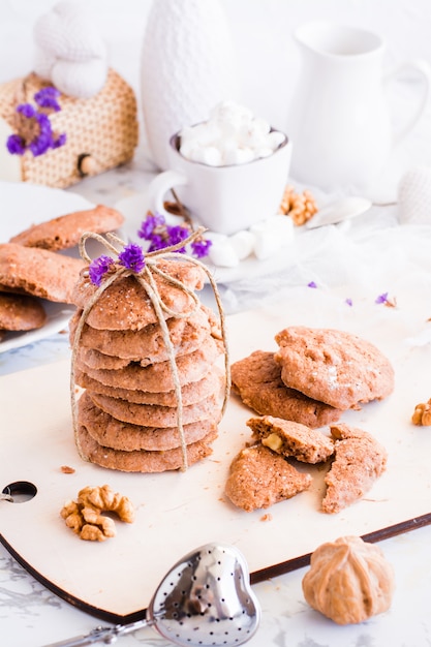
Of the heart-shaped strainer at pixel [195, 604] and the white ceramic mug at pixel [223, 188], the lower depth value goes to the heart-shaped strainer.
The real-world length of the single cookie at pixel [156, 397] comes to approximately 68 mm.
